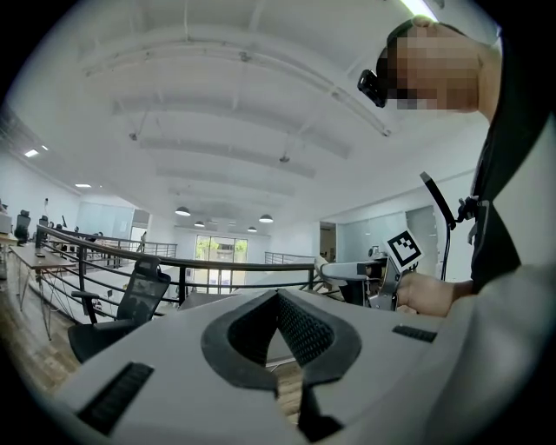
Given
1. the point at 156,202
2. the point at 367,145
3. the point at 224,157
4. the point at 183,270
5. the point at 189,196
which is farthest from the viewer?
the point at 189,196

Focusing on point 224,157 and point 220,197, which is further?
point 220,197

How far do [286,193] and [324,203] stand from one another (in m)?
1.999

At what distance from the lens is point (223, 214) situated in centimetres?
749.3

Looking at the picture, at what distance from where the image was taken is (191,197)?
229.20 inches

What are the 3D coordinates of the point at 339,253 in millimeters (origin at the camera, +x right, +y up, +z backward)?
(2687, -1239, -5319)

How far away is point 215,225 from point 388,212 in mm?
8474

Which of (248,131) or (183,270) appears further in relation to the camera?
(248,131)

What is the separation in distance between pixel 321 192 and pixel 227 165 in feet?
10.948

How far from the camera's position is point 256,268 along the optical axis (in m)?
1.341

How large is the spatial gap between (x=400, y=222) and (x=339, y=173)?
2.662 meters

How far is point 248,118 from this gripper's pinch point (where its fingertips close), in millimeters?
3091

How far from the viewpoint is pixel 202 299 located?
855 millimetres

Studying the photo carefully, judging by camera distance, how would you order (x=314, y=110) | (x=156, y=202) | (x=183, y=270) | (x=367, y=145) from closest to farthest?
(x=183, y=270) → (x=314, y=110) → (x=367, y=145) → (x=156, y=202)

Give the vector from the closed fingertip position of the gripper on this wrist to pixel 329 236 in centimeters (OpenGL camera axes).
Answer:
(244.4, -51.1, -577.0)

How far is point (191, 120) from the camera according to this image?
89.42 inches

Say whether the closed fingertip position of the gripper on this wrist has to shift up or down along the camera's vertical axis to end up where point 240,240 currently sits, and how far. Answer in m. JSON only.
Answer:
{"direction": "down", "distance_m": 0.915}

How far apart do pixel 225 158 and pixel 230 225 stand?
184.71 inches

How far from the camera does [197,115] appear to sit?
2.168m

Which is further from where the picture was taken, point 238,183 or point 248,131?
point 238,183

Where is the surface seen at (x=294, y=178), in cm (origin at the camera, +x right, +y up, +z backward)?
(67.0, 174.3, -477.2)

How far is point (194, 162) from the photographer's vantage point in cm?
384.1

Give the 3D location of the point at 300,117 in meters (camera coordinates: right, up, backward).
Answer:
(0.479, 2.234, -2.277)

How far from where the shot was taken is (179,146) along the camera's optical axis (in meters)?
2.953

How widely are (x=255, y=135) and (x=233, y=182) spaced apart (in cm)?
242.7

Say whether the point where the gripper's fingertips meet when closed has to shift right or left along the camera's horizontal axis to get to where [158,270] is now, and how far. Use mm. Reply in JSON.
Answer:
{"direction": "left", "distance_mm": 994}

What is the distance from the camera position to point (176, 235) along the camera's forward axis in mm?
6954
